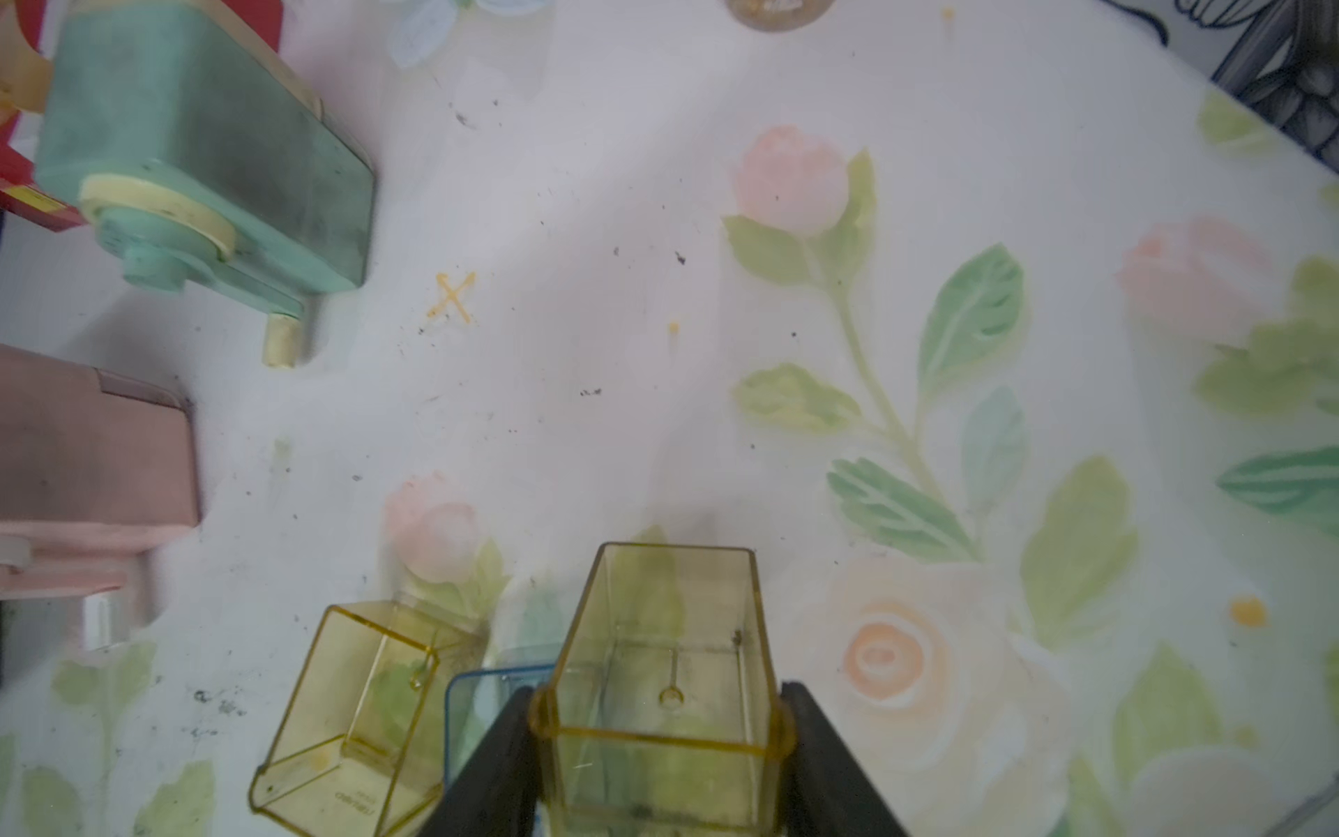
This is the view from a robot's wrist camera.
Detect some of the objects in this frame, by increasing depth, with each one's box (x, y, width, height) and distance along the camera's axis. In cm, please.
1. teal toy grinder: [34, 0, 340, 367], 13.9 cm
2. blue transparent plastic container: [444, 662, 110, 125], 16.6 cm

